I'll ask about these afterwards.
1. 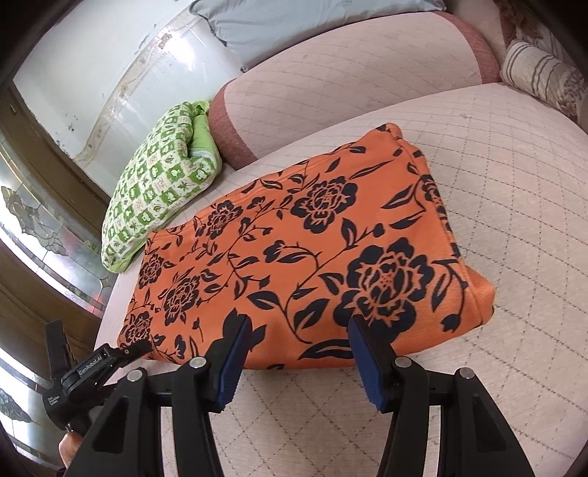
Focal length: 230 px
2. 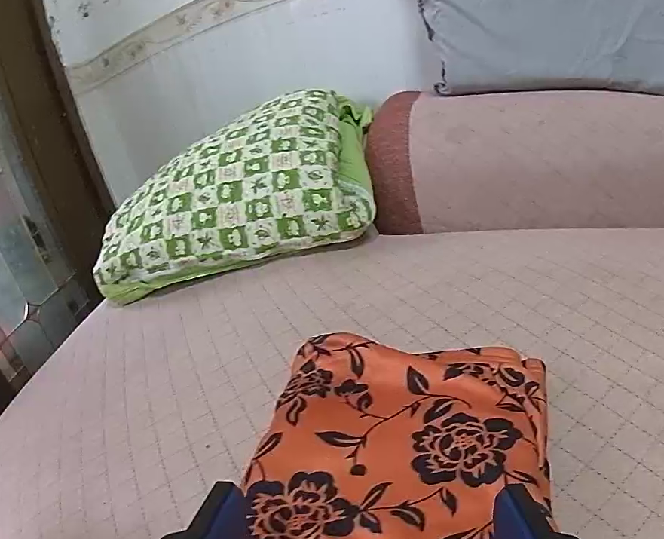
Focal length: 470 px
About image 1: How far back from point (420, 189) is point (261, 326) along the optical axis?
Point (261, 326) is 1.0 inches farther back.
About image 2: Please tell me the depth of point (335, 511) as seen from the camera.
Maybe 10.4 inches.
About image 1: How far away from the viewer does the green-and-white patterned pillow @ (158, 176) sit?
Depth: 17.0 inches.
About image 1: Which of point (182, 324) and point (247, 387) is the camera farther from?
The farther one is point (182, 324).
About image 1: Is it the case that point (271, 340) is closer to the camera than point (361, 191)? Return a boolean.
True
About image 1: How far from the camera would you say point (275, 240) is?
Approximately 9.2 inches.
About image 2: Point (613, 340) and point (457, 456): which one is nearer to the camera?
Point (457, 456) is in front.
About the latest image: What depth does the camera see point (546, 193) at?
It's 27.8 inches away.
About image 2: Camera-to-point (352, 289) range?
Close to 25.9 inches.
